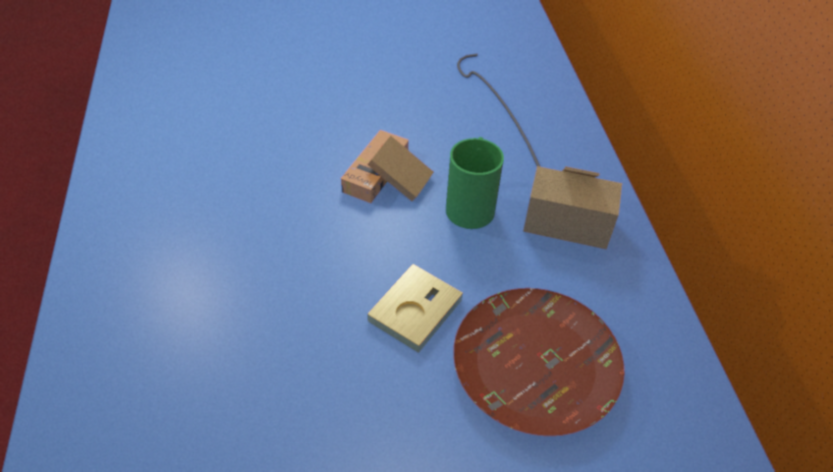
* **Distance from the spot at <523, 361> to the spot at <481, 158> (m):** 0.29
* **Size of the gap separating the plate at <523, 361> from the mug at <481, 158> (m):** 0.12
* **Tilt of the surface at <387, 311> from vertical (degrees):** 90
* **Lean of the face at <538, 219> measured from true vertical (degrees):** 0
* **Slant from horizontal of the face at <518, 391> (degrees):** 0
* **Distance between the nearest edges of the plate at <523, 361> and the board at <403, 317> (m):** 0.02
